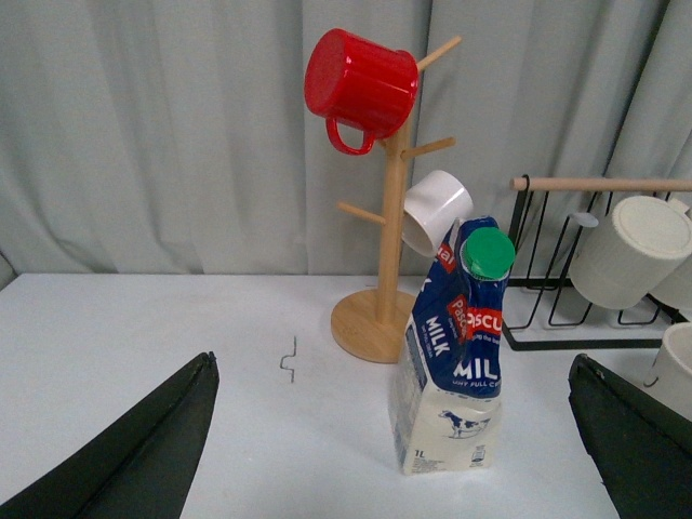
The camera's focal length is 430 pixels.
What's the sideways correction so the jaws line up with the green cap located at <489, 249> (centimetres)? Reply in plain English.
=> Laterally, the green cap located at <489, 249> lies away from the gripper tips by 7.7 cm to the right.
From the tips of the fingers, how far is it to the cup located at <361, 83> (centimetres)? Reply in plain English.
=> From the fingertips, the distance to the cup located at <361, 83> comes to 26.6 cm.
